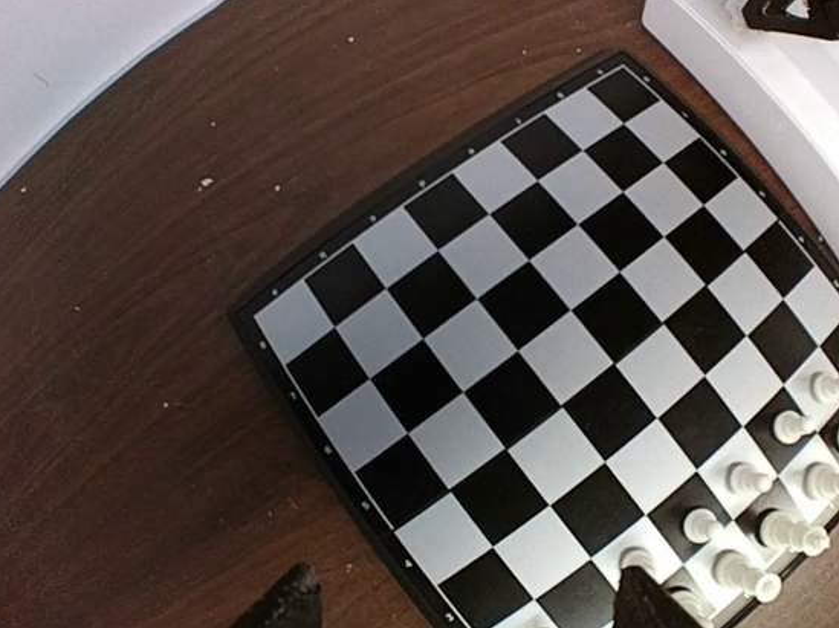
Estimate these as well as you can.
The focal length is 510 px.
the board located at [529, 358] L-R distance from jaws: Right 28 millimeters.
gripper approach offset of the white pawn located at [732, 572]: 68 millimeters.
the board depth along approach from the gripper tips: 145 millimeters.
forward TCP travel left to the small white nub located at [790, 427]: 106 millimeters.
the white pawn located at [732, 572] side-to-side offset relative to the gripper: Right 120 millimeters.
Up/down (gripper camera) from the gripper axis to the white pawn located at [732, 572]: Down.
the small white nub located at [790, 427] lateral side relative to the gripper: Right.
